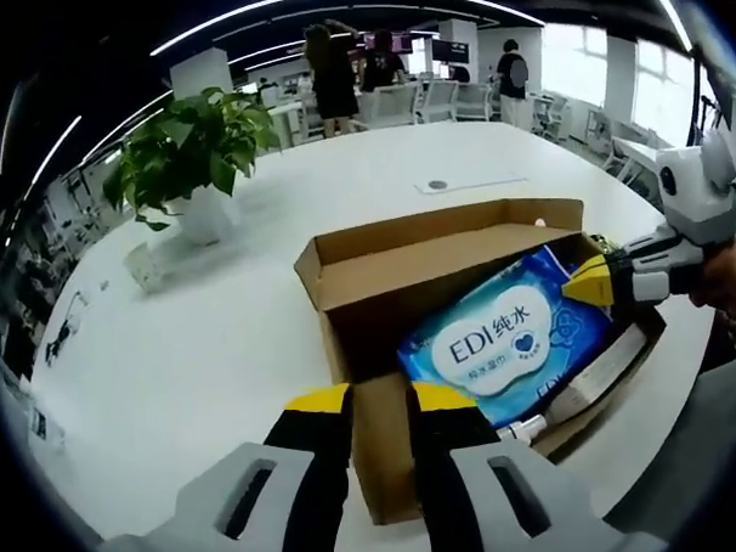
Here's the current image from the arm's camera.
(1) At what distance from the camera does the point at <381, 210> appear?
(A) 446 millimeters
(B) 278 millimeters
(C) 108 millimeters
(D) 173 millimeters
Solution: A
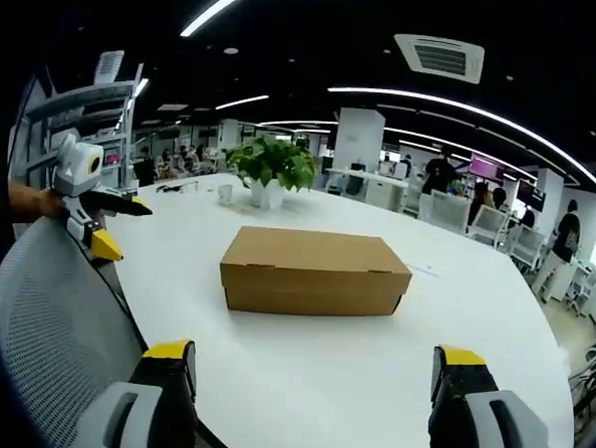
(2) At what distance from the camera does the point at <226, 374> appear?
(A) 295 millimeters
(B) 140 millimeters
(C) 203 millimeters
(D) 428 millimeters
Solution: C
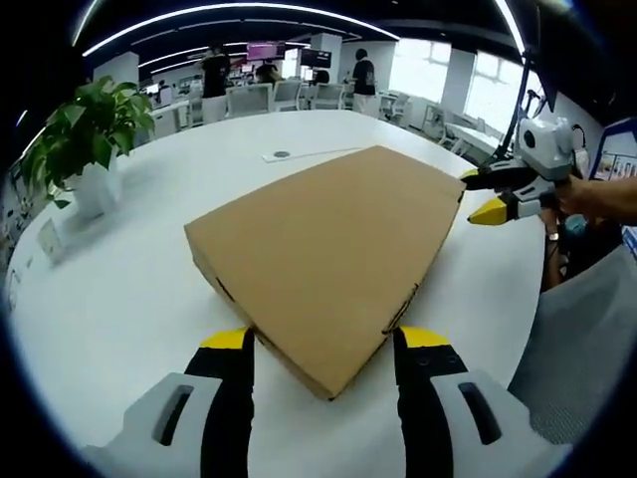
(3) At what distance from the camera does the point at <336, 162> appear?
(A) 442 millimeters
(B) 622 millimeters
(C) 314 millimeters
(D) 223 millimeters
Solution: D
